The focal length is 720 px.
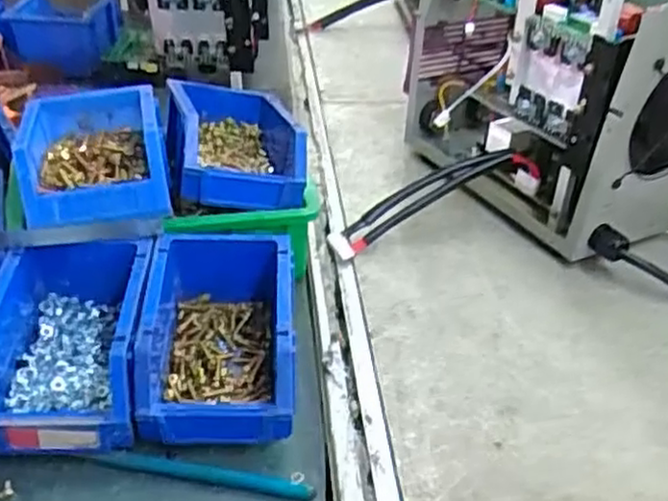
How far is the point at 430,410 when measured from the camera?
52.6cm

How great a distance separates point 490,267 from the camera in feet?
2.290

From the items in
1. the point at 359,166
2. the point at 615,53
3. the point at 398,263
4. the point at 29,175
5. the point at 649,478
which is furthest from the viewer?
the point at 359,166

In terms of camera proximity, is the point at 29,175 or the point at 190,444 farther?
the point at 29,175

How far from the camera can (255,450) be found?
466 mm

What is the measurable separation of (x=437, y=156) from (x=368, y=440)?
465 millimetres

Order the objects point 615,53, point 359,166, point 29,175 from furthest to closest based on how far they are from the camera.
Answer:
point 359,166 > point 615,53 > point 29,175

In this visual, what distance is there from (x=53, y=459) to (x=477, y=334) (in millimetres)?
345

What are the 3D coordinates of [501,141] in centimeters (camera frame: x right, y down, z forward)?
(17.4, -10.9, 77.8)

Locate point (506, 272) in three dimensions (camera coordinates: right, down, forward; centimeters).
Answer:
(16.3, 2.3, 69.1)

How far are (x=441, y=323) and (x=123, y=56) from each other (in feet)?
2.076

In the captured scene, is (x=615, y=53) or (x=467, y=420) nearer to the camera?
(x=467, y=420)

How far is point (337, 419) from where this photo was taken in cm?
52.5

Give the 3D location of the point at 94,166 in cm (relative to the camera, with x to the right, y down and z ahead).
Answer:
(-19.0, -6.4, 58.6)

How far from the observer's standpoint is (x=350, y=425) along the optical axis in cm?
52.2

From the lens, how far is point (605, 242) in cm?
67.6

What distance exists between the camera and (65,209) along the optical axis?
1.773 feet

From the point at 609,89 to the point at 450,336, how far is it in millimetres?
238

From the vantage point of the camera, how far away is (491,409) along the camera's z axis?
529mm

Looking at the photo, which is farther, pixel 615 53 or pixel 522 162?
pixel 522 162

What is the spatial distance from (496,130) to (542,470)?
1.325ft

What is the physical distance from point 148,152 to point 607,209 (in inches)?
16.12

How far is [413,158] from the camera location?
894 millimetres
